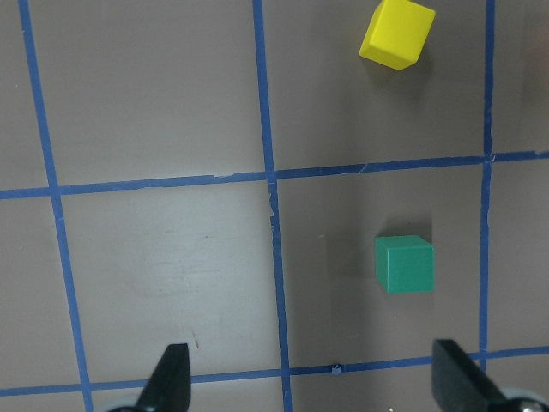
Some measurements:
<question>If the hand sits mid-frame, which side of it, right or left, has less room to spare because of the yellow block seen at x=399, y=27?</question>
<answer>Right.</answer>
<question>For a narrow frame that holds only half the photo, right or left, which half should go in so the yellow block seen at x=399, y=27 is included?</question>
<answer>Right.</answer>
